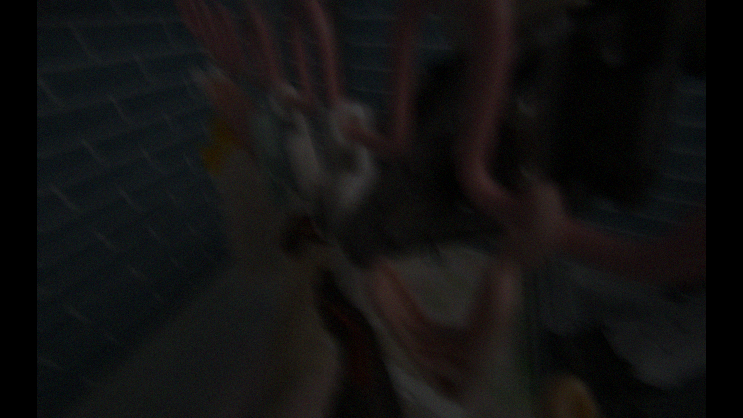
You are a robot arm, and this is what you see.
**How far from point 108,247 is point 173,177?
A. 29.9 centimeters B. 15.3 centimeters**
B

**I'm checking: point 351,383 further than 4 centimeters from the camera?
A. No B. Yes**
B

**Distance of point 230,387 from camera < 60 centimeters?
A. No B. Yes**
B

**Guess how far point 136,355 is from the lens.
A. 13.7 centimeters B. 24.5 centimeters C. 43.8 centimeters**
C

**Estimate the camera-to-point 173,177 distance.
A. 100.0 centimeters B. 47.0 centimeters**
B

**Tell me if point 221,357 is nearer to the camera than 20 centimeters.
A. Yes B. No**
B

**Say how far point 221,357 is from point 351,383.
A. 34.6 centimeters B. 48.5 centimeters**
B

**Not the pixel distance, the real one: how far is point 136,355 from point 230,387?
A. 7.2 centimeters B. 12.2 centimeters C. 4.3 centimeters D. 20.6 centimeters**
D

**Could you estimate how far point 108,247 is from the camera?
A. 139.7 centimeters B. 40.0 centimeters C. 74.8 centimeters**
B

